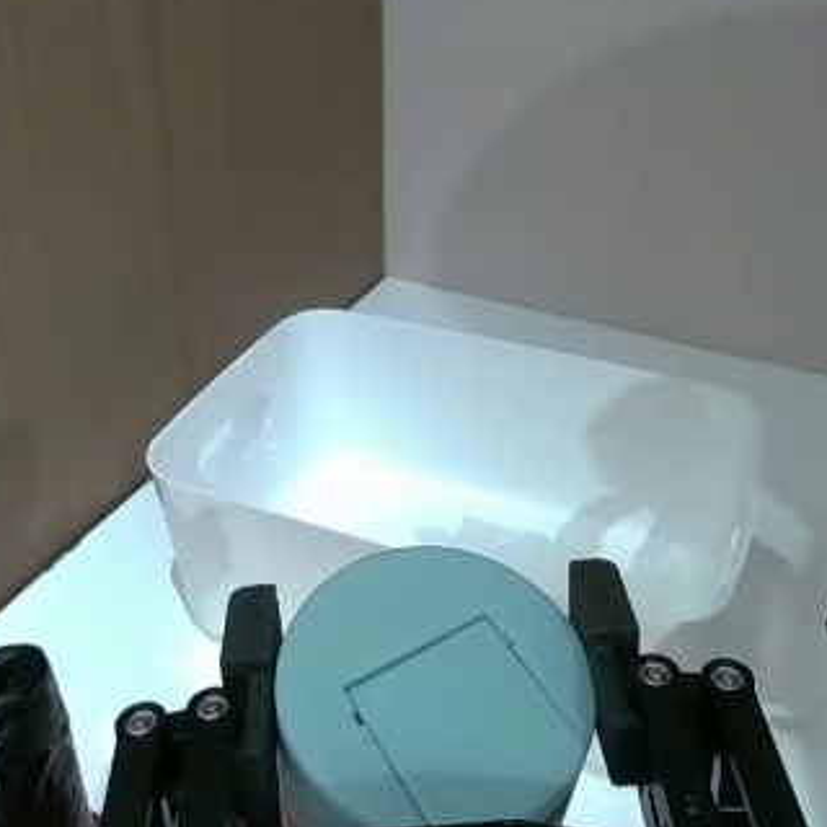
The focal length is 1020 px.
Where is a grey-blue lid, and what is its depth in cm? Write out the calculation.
Position in the image: (435, 683)
Endpoints: (279, 703), (587, 674)
Span in pixels = sqrt((587 - 279)^2 + (703 - 674)^2) = 309 px
Actual span: about 5.0 cm
Distance from the camera = focal length * actual span / span in pixels = 1020 * 5.0 / 309 = 16.5 cm
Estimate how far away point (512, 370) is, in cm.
63.0
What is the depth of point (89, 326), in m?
0.617
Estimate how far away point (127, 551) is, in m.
0.640
